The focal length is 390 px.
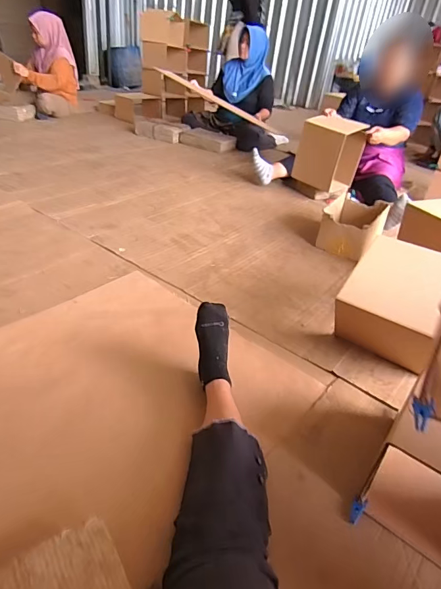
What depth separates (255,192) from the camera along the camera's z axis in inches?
75.28

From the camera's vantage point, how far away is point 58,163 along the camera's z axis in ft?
6.50

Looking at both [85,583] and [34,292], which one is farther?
[34,292]

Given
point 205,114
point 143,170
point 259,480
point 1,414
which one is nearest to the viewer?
point 259,480

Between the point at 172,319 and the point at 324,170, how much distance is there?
3.813ft

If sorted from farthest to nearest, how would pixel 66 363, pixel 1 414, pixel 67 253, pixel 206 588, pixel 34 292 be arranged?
pixel 67 253
pixel 34 292
pixel 66 363
pixel 1 414
pixel 206 588

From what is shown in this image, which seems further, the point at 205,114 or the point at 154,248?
the point at 205,114

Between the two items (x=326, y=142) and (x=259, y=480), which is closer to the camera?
(x=259, y=480)

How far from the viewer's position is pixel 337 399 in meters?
0.90

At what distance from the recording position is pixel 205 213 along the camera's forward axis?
1664 millimetres

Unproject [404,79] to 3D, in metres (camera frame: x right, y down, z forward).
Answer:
(0.815, -0.953, 1.687)

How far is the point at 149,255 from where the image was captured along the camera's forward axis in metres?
1.36

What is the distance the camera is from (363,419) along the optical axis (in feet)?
2.84

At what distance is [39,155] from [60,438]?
1.75 metres

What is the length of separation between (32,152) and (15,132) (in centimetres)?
39.6

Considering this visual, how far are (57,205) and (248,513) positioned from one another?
1.42 m

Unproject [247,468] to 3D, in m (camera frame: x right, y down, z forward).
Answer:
(0.046, 0.297, 0.671)

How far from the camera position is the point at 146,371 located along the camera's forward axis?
36.45 inches

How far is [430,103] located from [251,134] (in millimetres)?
1166

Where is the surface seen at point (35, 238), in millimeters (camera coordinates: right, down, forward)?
(-664, -200, 1388)

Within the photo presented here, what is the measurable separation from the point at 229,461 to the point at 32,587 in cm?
31.5

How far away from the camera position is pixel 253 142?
232.0cm

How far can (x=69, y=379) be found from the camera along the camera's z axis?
880 millimetres
